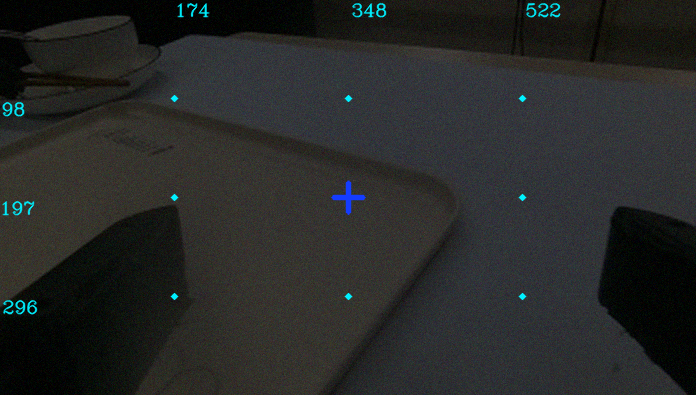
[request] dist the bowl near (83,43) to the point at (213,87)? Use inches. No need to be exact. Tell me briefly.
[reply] I get 5 in.
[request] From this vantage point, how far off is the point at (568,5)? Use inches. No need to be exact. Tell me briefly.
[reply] About 53 in.
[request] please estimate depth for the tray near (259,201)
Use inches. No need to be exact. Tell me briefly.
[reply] I'd estimate 11 in.
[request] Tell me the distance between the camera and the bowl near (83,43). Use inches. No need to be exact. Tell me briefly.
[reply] Maybe 17 in.
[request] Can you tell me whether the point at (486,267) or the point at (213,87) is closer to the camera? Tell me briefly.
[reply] The point at (486,267), it seems.
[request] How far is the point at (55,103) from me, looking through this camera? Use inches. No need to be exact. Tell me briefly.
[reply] I'd say 17 in.
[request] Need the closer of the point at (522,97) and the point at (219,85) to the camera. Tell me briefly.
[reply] The closer one is the point at (522,97).
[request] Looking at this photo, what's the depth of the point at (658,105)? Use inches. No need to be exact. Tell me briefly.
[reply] 13 in, roughly.
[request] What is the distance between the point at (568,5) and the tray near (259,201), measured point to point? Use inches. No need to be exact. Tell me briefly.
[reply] Roughly 57 in.
